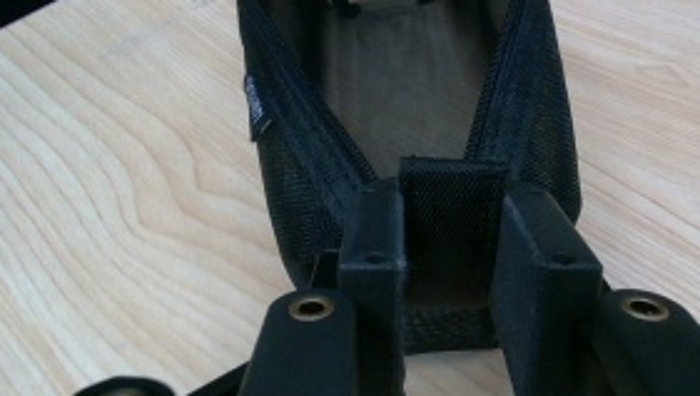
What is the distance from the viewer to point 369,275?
7.5 cm

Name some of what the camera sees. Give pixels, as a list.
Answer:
- mesh pencil pouch (412, 90)

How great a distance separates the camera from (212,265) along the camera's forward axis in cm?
19.3

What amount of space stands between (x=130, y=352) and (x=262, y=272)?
0.047 m

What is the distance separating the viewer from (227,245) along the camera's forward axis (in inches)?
7.77

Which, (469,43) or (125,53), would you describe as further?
(125,53)

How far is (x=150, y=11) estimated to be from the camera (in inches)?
12.30

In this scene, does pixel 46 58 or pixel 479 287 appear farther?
pixel 46 58

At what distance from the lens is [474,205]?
0.094 m

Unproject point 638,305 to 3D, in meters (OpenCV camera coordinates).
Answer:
(0.040, 0.015, 0.071)

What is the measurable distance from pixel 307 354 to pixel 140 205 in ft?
0.561

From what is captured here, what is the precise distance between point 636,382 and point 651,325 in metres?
0.011

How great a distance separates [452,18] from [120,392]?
225mm

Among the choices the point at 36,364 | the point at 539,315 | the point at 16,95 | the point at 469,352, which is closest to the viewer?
the point at 539,315

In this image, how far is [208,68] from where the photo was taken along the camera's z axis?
268 mm

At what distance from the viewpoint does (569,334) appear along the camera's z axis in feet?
0.246

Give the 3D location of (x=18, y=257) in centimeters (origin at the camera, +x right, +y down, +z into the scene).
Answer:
(-12.2, 2.2, 20.9)

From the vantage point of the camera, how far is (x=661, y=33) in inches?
9.31
